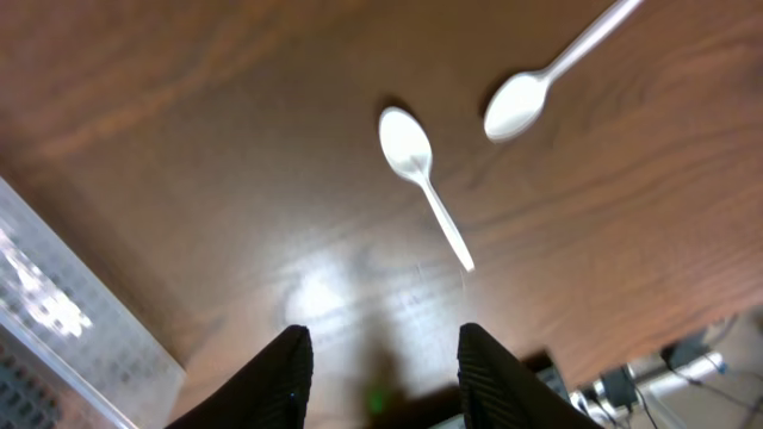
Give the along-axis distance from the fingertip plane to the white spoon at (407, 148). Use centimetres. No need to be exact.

24

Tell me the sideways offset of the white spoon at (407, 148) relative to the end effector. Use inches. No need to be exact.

1 to the right

